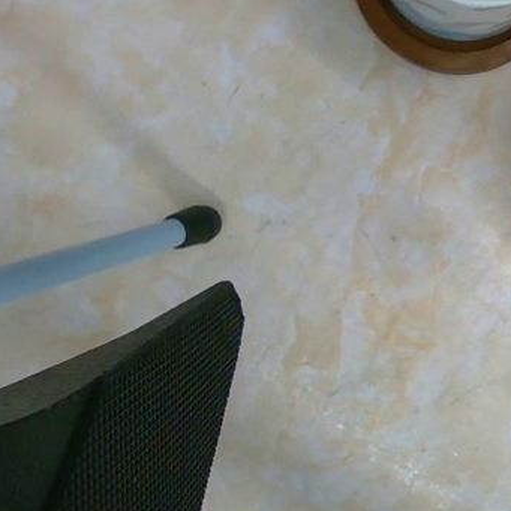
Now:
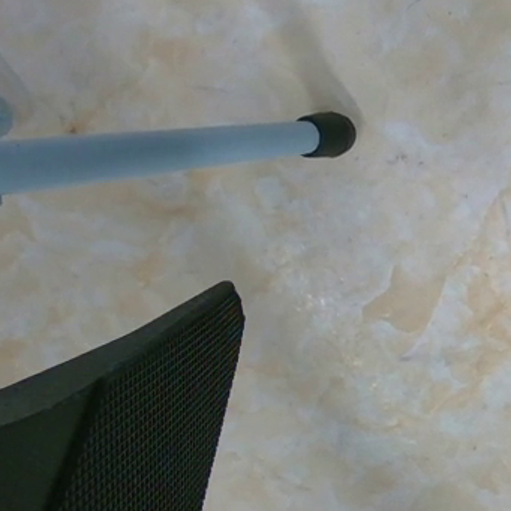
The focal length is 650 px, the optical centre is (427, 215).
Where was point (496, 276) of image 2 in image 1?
[382, 293]
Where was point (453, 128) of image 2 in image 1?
[299, 184]
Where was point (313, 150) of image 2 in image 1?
[184, 240]
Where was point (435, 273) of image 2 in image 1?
[330, 309]
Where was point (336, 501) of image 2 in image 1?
out of view
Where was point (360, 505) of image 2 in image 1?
out of view
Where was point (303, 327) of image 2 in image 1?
[237, 397]
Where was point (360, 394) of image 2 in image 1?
[307, 439]
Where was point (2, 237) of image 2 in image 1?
out of view
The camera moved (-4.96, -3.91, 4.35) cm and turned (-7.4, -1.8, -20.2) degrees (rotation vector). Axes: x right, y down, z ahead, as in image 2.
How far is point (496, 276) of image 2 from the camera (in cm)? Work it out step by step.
In image 1: (382, 293)
Lens distortion: small
With the camera's turn undone = (382, 293) rotated by (7.4, 1.8, 20.2) degrees = (393, 194)
Disparity in x = 393 - 496 = -103 px
Pixels from centre = 393 - 427 = -34 px
Depth = (focal length * move right - pixels from centre * move ahead) / disparity = (650 * (-4.96) - (-34) * 4.35) / (-103) = (-3224 - (-147.9)) / (-103) = -3076.1 / (-103) = 29.9 cm
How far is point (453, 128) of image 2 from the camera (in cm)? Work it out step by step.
In image 1: (299, 184)
Lens distortion: small
With the camera's turn undone = (299, 184) rotated by (7.4, 1.8, 20.2) degrees = (351, 61)
Disparity in x = 351 - 453 = -102 px
Pixels from centre = 351 - 427 = -76 px
Depth = (focal length * move right - pixels from centre * move ahead) / disparity = (650 * (-4.96) - (-76) * 4.35) / (-102) = (-3224 - (-330.6)) / (-102) = -2893.4 / (-102) = 28.4 cm
